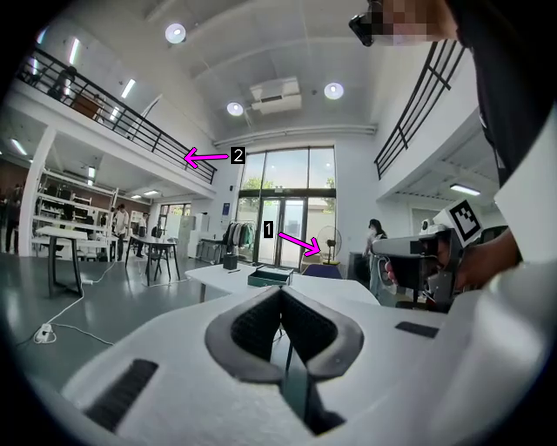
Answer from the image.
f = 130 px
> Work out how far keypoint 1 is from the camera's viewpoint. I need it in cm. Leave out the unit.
405
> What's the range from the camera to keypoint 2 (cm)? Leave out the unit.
375
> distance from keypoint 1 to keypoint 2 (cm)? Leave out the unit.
546
